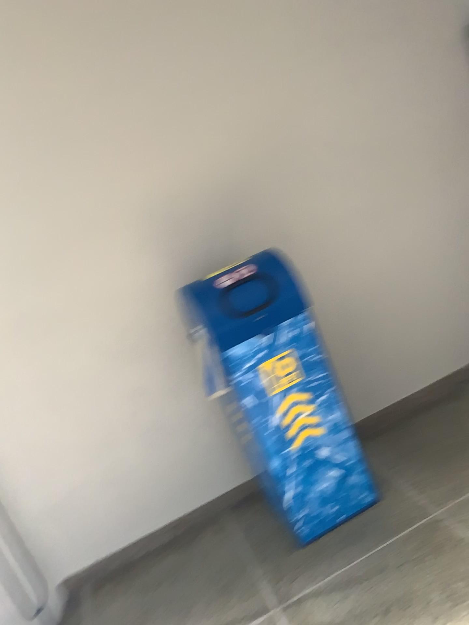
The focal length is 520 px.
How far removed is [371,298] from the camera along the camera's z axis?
8.31ft

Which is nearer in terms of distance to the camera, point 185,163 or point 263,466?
point 263,466

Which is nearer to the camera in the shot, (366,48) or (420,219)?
(366,48)

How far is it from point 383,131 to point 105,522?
7.15 feet

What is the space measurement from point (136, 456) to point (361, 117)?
6.03ft

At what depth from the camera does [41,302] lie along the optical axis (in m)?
2.12

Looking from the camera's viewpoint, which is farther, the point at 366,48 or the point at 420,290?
the point at 420,290

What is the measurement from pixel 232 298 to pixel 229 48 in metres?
1.11

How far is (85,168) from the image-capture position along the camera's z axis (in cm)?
210

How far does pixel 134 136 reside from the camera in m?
2.14

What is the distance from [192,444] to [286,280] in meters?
0.94

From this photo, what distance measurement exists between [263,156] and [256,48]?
444mm

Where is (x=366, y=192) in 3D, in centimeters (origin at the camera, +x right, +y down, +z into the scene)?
(62, -55, 245)

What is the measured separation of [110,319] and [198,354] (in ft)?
1.32

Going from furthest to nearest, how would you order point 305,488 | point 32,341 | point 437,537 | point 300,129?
point 300,129 > point 32,341 > point 305,488 > point 437,537

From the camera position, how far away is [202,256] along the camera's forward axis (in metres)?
2.28

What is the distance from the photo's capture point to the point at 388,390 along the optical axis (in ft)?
8.59

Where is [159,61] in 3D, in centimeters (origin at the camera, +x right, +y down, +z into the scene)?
(-31, -101, 212)

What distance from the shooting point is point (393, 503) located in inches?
80.3

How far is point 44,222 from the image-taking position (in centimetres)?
209

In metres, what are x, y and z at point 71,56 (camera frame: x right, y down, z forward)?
(-0.64, -0.99, 2.03)

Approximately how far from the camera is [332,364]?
8.25 feet

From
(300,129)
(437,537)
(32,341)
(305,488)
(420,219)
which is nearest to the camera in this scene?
(437,537)
